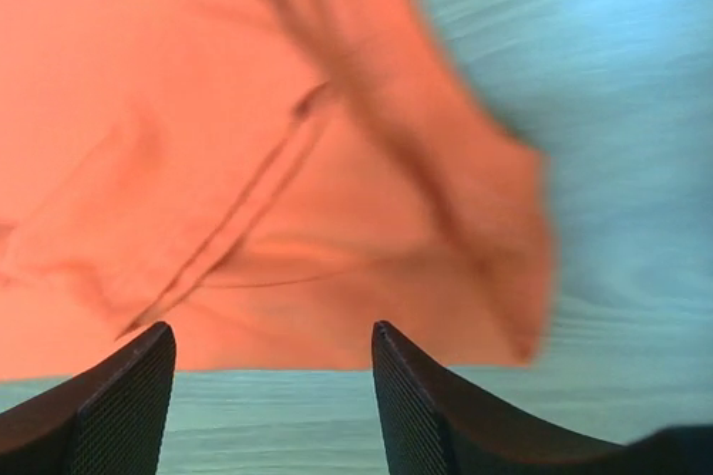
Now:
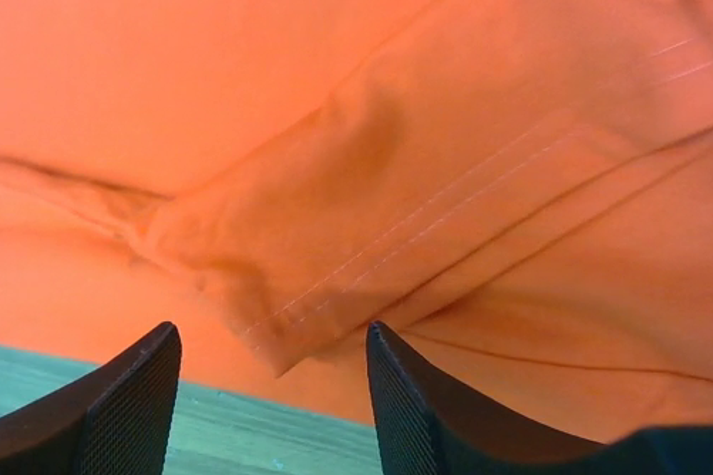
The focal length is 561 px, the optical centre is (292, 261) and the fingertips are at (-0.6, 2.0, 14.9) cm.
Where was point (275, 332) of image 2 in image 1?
[108, 309]
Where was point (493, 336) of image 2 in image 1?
[256, 272]
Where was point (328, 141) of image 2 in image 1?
[117, 157]
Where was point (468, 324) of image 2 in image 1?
[239, 268]
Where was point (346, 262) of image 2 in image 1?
[149, 243]
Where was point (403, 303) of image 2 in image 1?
[193, 263]
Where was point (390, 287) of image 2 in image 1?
[182, 254]
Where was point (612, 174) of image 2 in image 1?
[290, 138]
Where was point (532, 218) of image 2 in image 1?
[258, 180]
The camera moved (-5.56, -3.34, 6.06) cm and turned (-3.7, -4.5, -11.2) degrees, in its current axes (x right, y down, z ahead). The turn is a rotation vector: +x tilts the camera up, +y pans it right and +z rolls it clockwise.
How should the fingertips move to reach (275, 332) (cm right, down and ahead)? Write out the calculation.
Same point in image 1: (108, 309)
Lens distortion: small
Corrected for the turn = (108, 309) rotated by (3.7, 4.5, 11.2) degrees = (154, 241)
Shift in x = 154 - 275 = -121 px
Pixels from centre = 154 - 292 = -138 px
Depth = (focal length * move right - pixels from centre * move ahead) / shift = (561 * (-5.56) - (-138) * 6.06) / (-121) = (-3119.16 - (-836.28)) / (-121) = -2282.88 / (-121) = 18.9 cm
Right of the camera = (x - centre x) * depth / focal length = (275 - 292) * 18.9 / 561 = -0.6 cm
Down from the camera = (y - centre y) * depth / focal length = (332 - 261) * 18.9 / 561 = 2.4 cm
From the fingertips = (right, down, depth) - fingertips = (-0.6, 2.4, 18.9) - (-0.6, 2.0, 14.9) = (0.0, 0.4, 4.0) cm
Between the fingers? no
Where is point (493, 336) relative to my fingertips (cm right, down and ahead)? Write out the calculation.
Same point in image 1: (256, 272)
Lens distortion: small
Corrected for the turn = (256, 272) rotated by (3.7, 4.5, 11.2) degrees = (302, 233)
Shift in x = 302 - 493 = -191 px
Pixels from centre = 302 - 292 = 10 px
Depth = (focal length * move right - pixels from centre * move ahead) / shift = (561 * (-5.56) - 10 * 6.06) / (-191) = (-3119.16 - 60.6) / (-191) = -3179.76 / (-191) = 16.6 cm
Right of the camera = (x - centre x) * depth / focal length = (493 - 292) * 16.6 / 561 = 5.9 cm
Down from the camera = (y - centre y) * depth / focal length = (336 - 261) * 16.6 / 561 = 2.2 cm
From the fingertips = (right, down, depth) - fingertips = (5.9, 2.2, 16.6) - (-0.6, 2.0, 14.9) = (6.5, 0.2, 1.7) cm
Between the fingers? no
